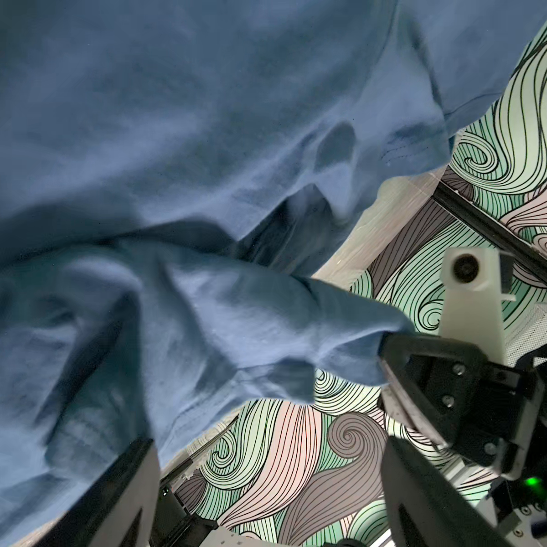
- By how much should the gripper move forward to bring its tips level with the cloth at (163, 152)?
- Around 1.8 cm forward.
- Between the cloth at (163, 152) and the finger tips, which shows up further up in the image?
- The cloth at (163, 152) is further up in the image.
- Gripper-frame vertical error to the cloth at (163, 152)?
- Go 7.9 cm up.
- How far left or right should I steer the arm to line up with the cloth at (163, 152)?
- Probably 2.6 cm left.
